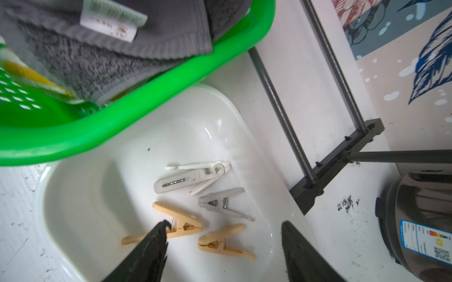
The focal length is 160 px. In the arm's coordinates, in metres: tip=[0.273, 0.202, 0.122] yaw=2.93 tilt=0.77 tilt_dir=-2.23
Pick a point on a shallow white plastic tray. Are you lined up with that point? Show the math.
Shallow white plastic tray: pixel (81, 195)
Going straight down, the gripper lands at: (191, 202)
Gap right in the image ~ -0.098 m
Gap up in the image ~ 0.014 m
Image right, in the arm's axes = (cos(yaw), sin(yaw)) = (cos(2.93), sin(2.93)) = (-0.978, 0.210)
Image up, in the arm's axes = (-sin(yaw), cos(yaw)) = (-0.210, -0.978)
Move = gap right * image right + gap up * image up = -0.098 * (-0.978, 0.210) + 0.014 * (-0.210, -0.978) = (0.093, -0.034) m
New position = tip + move = (0.273, 0.202) + (0.093, -0.034) = (0.366, 0.168) m
Length of the move = sqrt(0.093**2 + (-0.034)**2) = 0.099 m
Lined up (within 0.02 m)? 0.099 >= 0.02, so no
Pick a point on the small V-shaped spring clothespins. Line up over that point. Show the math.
Small V-shaped spring clothespins: pixel (181, 181)
Going straight down, the gripper lands at: (191, 202)
Gap right in the image ~ -0.015 m
Gap up in the image ~ 0.023 m
Image right, in the arm's axes = (cos(yaw), sin(yaw)) = (cos(2.93), sin(2.93)) = (-0.978, 0.210)
Image up, in the arm's axes = (-sin(yaw), cos(yaw)) = (-0.210, -0.978)
Move = gap right * image right + gap up * image up = -0.015 * (-0.978, 0.210) + 0.023 * (-0.210, -0.978) = (0.010, -0.026) m
New position = tip + move = (0.273, 0.202) + (0.010, -0.026) = (0.283, 0.176) m
Length of the move = sqrt(0.010**2 + (-0.026)**2) = 0.028 m
Lined up before the move (within 0.02 m)? 0.028 >= 0.02, so no
